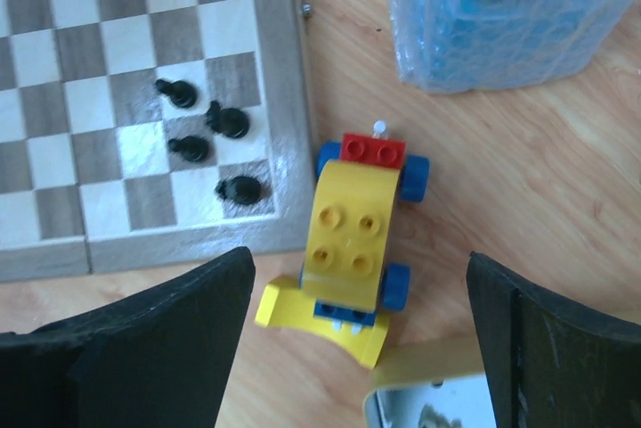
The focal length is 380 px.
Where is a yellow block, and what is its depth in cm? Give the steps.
Pixel: (287, 305)
Edge pixels: (262, 296), (383, 343)
Size in pixels = √((383 − 262)² + (343 − 296)²) = 130 px
Real size ≈ 7.5 cm
Depth = focal length × real size / size in pixels = 380 × 7.5 / 130 = 21.9 cm
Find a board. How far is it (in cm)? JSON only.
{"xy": [111, 207], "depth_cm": 22.6}
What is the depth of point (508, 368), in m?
0.103
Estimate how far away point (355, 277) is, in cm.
15.4
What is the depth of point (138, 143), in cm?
22.2
